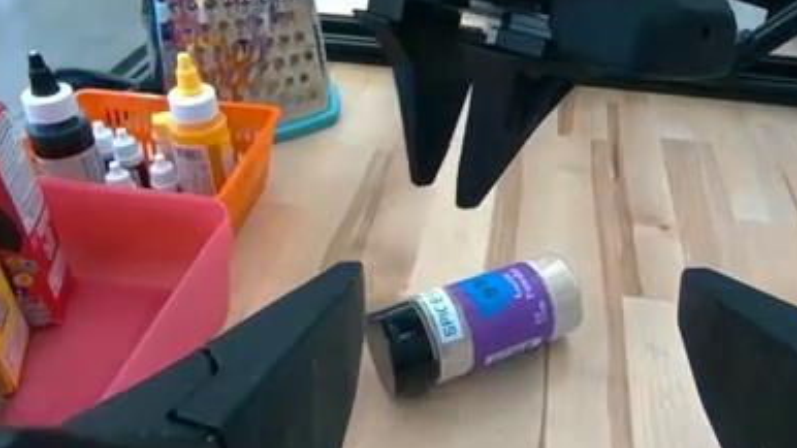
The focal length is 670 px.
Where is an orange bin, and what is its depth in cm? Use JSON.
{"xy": [120, 108], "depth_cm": 48.0}
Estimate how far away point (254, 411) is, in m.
0.065
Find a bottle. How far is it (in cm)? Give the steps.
Location: (199, 126)
Edges: (169, 130), (223, 117)
Size in pixels = sqrt((223 - 169)^2 + (130 - 117)^2) = 56 px
Physical size ≈ 3.3 cm
Depth = focal length * physical size / size in pixels = 670 * 3.3 / 56 = 39.5 cm
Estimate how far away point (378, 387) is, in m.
0.353
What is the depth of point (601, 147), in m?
0.555
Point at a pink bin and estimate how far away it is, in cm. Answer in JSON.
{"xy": [143, 240], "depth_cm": 39.1}
